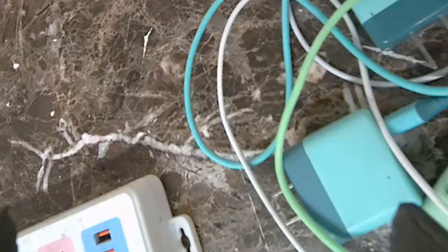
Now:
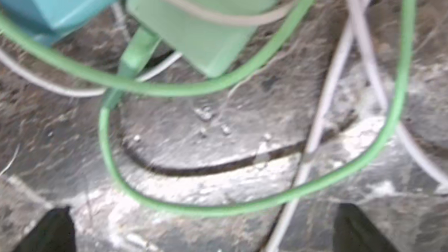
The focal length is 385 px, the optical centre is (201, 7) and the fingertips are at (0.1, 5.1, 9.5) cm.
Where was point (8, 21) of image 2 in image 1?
[309, 218]
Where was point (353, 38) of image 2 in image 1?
out of view
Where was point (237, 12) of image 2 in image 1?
out of view
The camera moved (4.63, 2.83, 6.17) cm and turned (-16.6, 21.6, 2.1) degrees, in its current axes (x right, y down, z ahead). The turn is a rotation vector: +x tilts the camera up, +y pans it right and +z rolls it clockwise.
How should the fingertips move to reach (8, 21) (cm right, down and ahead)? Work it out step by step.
In image 1: (309, 218)
Lens distortion: small
Without the rotation = (309, 218) rotated by (16.6, -21.6, -2.1) degrees = (162, 84)
Disparity in x = 162 - 8 = 154 px
Pixels from centre = 162 - 201 = -39 px
Depth = (focal length · move right - pixels from centre · move ahead) / disparity = (385 · 4.63 - (-39) · 6.17) / 154 = (1782.55 - (-240.63)) / 154 = 2023.18 / 154 = 13.1 cm
Right of the camera = (x - centre x) · depth / focal length = (8 - 201) · 13.1 / 385 = -6.6 cm
Down from the camera = (y - centre y) · depth / focal length = (21 - 7) · 13.1 / 385 = 0.5 cm
Offset = (right, down, depth) - fingertips = (-6.6, 0.5, 13.1) - (0.1, 5.1, 9.5) = (-6.7, -4.6, 3.6) cm
Between the fingers? no
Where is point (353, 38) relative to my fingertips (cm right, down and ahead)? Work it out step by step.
In image 1: out of view, so can't triangulate
Estimated depth ≈ 13.3 cm
Right of the camera = (x - centre x) · depth / focal length = (353 - 201) · 13.3 / 385 = 5.3 cm
Down from the camera = (y - centre y) · depth / focal length = (38 - 7) · 13.3 / 385 = 1.1 cm
Offset = (right, down, depth) - fingertips = (5.3, 1.1, 13.3) - (0.1, 5.1, 9.5) = (5.2, -4.0, 3.8) cm
Between the fingers? no
